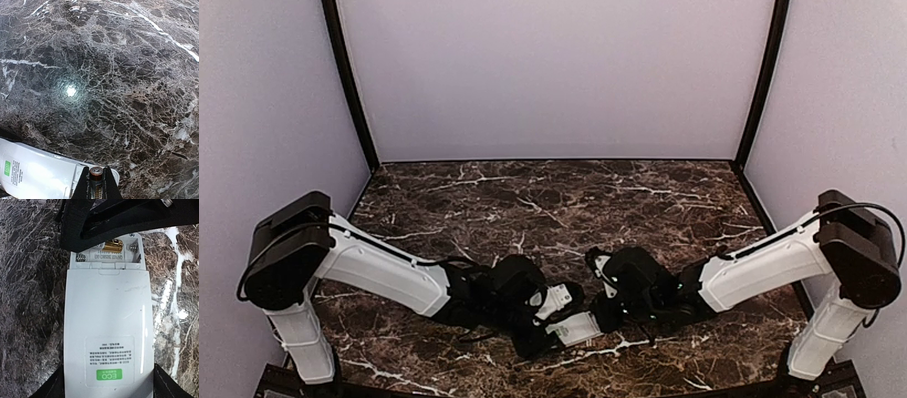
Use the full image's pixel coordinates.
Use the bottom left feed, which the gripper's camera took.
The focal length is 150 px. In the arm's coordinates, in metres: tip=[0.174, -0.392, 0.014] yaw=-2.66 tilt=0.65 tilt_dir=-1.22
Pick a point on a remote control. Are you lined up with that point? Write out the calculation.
Remote control: at (107, 327)
Where the gripper would land, going straight down: (109, 372)
Offset right in the image ≈ -0.003 m
Offset up in the image ≈ 0.032 m
Image right, in the arm's axes = (cos(yaw), sin(yaw)) = (cos(-2.66), sin(-2.66)) = (-0.886, -0.463)
Image up, in the arm's axes = (-sin(yaw), cos(yaw)) = (0.463, -0.886)
Move = offset right * image right + offset up * image up = -0.003 * (-0.886, -0.463) + 0.032 * (0.463, -0.886) = (0.017, -0.027) m
New position = tip + move = (0.174, -0.392) + (0.017, -0.027) = (0.191, -0.419) m
Length of the move = sqrt(0.017^2 + (-0.027)^2) = 0.032 m
Lined up (within 0.02 m)? 0.032 >= 0.02, so no
